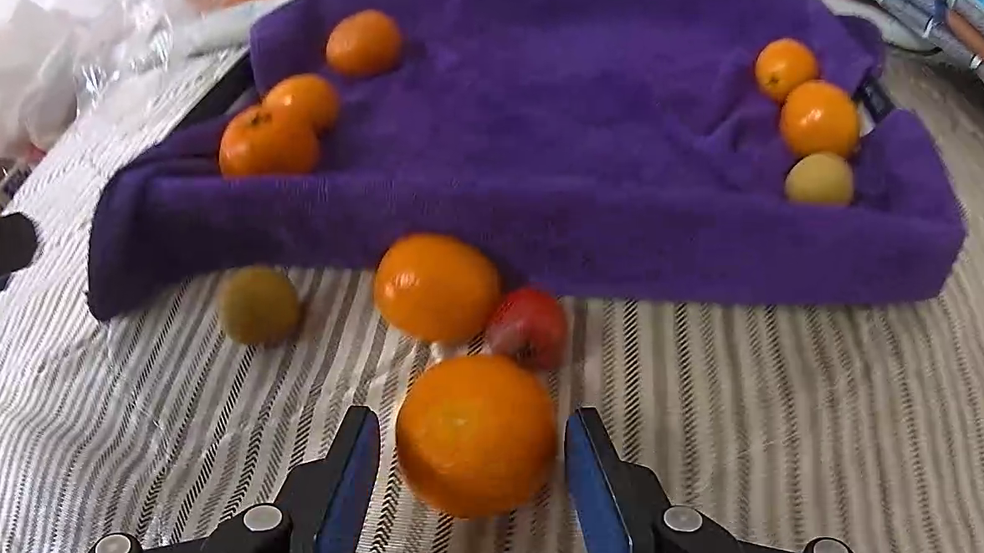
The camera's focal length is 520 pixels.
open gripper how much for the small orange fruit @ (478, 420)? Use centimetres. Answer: Roughly 3.7 cm.
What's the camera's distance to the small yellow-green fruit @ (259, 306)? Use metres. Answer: 0.156 m or so.
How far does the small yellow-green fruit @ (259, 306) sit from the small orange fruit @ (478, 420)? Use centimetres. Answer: I'd say 8.6 cm.
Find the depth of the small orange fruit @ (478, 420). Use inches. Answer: Approximately 4.3 in.
